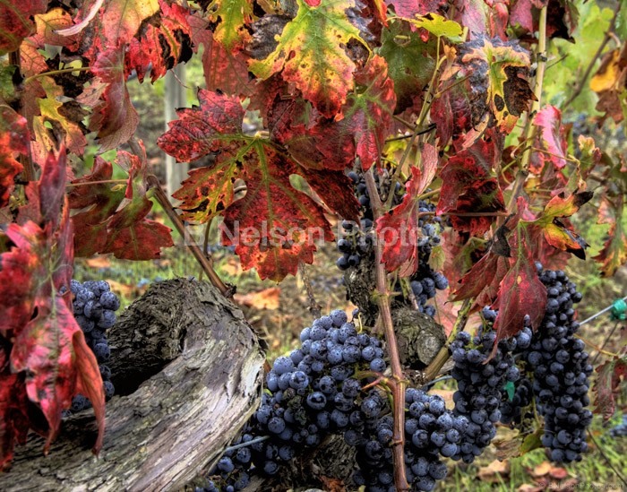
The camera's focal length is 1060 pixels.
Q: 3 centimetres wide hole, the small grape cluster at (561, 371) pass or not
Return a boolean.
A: false
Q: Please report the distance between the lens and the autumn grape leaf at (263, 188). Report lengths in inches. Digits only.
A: 32.7
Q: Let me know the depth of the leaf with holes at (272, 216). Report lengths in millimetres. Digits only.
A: 833
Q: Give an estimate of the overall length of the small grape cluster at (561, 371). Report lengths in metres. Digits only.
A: 0.178
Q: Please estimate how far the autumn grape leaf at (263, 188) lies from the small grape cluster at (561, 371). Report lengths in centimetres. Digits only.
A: 35.0
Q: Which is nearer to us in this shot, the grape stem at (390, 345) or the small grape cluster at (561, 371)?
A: grape stem
